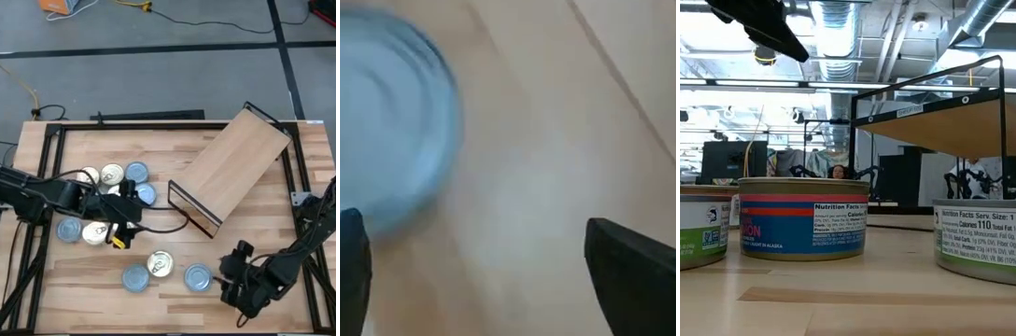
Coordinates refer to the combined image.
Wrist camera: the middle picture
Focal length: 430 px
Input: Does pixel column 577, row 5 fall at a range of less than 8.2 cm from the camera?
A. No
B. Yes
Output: A. No
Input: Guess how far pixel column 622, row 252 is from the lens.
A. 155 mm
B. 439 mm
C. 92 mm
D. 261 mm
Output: C. 92 mm
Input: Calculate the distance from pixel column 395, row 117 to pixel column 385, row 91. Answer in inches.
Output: 0.4 in.
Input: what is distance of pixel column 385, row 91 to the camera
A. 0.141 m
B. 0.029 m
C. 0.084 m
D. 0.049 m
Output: A. 0.141 m
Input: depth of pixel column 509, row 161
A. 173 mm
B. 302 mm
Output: A. 173 mm
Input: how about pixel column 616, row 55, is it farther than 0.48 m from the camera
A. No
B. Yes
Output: A. No
